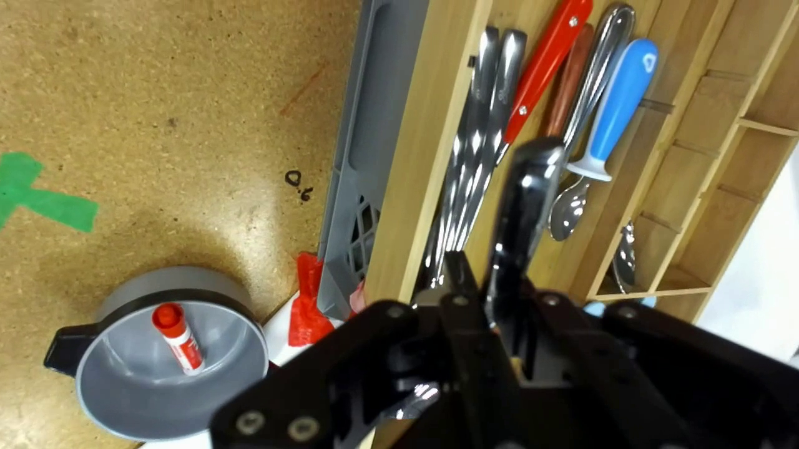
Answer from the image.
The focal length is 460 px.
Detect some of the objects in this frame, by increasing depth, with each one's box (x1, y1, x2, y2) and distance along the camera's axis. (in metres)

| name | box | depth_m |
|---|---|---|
| brown handled utensil | [543, 24, 594, 137] | 0.244 |
| blue handled spoon | [550, 39, 658, 241] | 0.256 |
| green tape | [0, 153, 98, 233] | 0.280 |
| red and white marker | [152, 303, 205, 375] | 0.284 |
| wooden cutlery tray | [366, 0, 799, 321] | 0.285 |
| silver spoon | [549, 176, 593, 241] | 0.294 |
| gray plastic crate | [318, 0, 429, 319] | 0.304 |
| gray pot | [44, 266, 268, 442] | 0.355 |
| red plastic wrapper | [288, 252, 334, 347] | 0.401 |

